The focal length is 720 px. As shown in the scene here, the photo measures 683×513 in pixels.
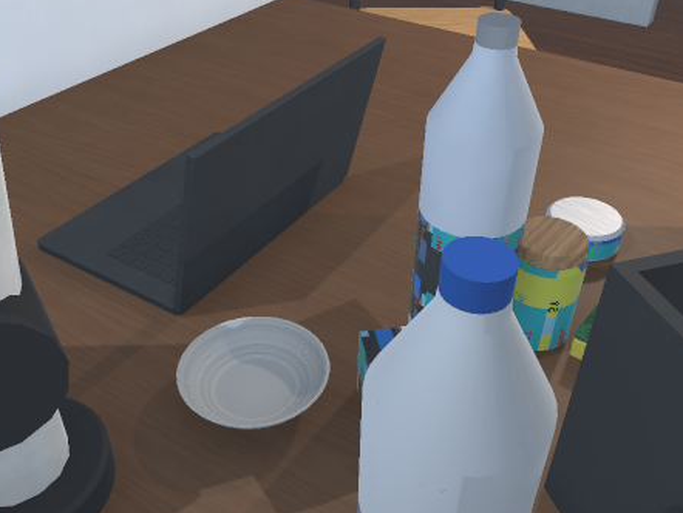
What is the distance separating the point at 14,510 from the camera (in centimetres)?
50.1

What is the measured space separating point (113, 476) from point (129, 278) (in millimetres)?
242

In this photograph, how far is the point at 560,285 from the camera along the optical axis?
62.8 centimetres

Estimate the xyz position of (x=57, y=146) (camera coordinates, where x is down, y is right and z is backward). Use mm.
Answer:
(-153, -392, -993)

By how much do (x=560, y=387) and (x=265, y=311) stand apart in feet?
0.950

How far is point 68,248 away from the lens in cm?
78.5

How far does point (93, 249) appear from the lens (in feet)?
2.570

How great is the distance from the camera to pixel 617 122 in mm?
1064

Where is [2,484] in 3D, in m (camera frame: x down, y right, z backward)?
(0.156, -0.232, -0.489)

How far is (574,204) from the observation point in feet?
2.697

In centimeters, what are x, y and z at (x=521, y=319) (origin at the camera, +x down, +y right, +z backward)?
(5.7, 16.4, -66.0)

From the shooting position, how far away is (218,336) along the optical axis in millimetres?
662

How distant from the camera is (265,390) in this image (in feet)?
2.082

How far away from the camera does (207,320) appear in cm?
71.2
